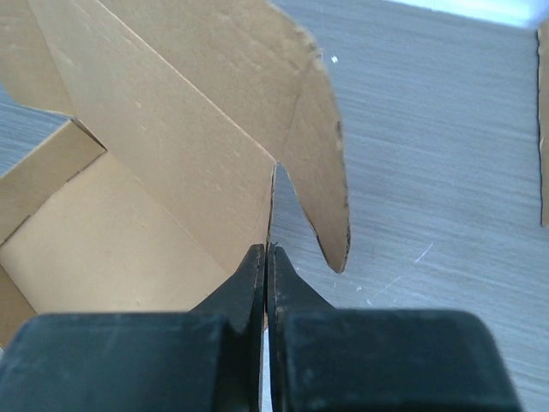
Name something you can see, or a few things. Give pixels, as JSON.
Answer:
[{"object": "box lid", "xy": [171, 129]}]

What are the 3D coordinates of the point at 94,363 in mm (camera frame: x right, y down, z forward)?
(-17, 15, 32)

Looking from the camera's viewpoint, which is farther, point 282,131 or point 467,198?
point 467,198

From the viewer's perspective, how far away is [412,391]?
3.0 cm

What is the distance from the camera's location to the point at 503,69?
16.12 inches

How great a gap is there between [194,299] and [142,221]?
0.107m

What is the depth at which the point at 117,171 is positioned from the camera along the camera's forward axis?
1.317ft

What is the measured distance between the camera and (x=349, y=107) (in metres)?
0.407

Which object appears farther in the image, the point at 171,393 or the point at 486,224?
the point at 486,224

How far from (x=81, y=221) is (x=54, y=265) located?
0.186 feet

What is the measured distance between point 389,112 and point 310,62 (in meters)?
0.333

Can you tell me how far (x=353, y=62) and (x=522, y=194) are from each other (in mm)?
250

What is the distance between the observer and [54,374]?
31mm

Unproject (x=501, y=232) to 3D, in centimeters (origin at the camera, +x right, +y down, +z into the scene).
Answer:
(25.5, 2.5, 36.7)

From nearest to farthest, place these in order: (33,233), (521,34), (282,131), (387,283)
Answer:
(282,131), (387,283), (33,233), (521,34)

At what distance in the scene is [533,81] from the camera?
0.404m

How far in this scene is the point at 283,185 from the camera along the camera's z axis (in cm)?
39.1

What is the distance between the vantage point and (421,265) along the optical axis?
363 millimetres
